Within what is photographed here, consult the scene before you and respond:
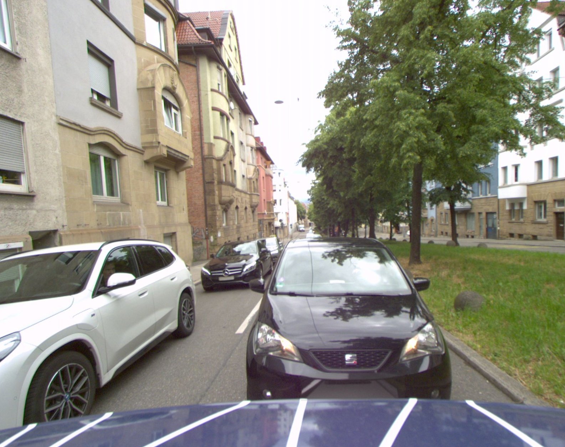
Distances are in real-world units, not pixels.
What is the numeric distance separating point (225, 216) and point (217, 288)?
677 inches

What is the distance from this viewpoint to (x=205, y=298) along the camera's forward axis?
31.0 ft

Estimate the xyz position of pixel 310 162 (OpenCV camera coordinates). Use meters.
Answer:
(1.46, -3.07, 16.58)

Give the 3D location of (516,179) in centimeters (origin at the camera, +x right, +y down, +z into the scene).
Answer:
(2011, -374, 2672)

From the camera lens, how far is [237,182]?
30177mm

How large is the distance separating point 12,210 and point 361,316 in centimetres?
835

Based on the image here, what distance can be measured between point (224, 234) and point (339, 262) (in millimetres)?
21545

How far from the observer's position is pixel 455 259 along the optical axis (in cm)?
1201

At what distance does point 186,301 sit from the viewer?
5551mm

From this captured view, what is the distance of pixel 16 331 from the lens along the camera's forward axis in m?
2.76

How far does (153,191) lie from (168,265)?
953 centimetres

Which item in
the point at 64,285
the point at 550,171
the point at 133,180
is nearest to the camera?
the point at 64,285

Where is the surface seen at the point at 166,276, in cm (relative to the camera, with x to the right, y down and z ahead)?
(-178, 83, 511)

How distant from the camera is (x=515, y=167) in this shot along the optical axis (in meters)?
26.7

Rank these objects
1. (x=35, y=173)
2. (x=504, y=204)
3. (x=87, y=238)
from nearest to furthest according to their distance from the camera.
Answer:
1. (x=35, y=173)
2. (x=87, y=238)
3. (x=504, y=204)

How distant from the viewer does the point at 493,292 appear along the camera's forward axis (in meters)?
6.47

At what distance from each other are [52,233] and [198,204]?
46.9 feet

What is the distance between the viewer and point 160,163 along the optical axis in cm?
1498

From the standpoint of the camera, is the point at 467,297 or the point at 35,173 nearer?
the point at 467,297

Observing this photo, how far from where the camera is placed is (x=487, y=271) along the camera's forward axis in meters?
9.01

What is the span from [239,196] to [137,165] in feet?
56.4

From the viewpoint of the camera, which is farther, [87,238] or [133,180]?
[133,180]
